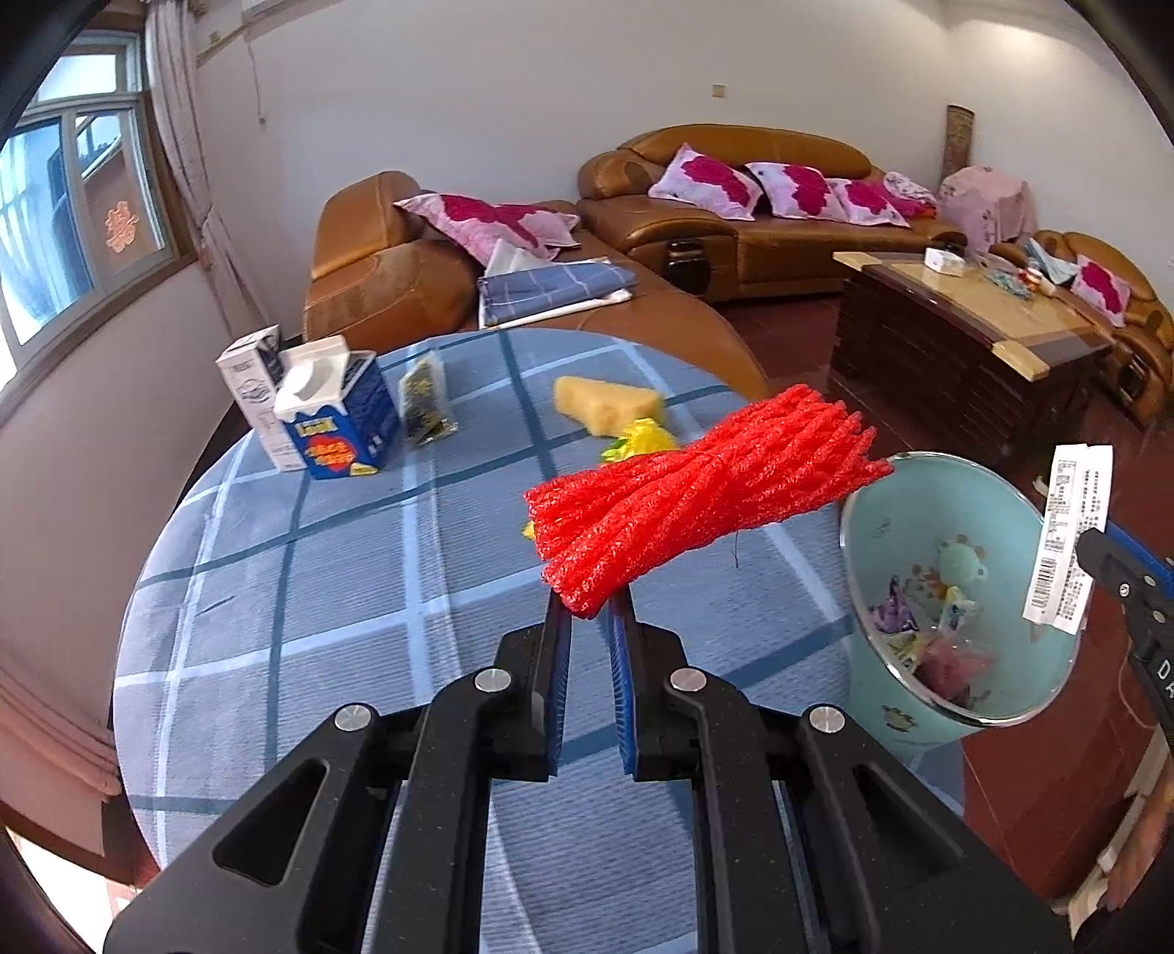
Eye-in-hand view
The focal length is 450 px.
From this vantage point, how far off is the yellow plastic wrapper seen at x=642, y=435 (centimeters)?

25.9 cm

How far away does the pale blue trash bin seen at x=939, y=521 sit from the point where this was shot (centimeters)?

31.6 cm

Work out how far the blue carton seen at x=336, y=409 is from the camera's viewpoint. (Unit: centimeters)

29.8 cm

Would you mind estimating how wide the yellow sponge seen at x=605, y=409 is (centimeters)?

3.9 cm

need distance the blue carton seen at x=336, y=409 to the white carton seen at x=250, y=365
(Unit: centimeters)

9.5 cm

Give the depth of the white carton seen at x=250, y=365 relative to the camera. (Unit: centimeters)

28.2 cm

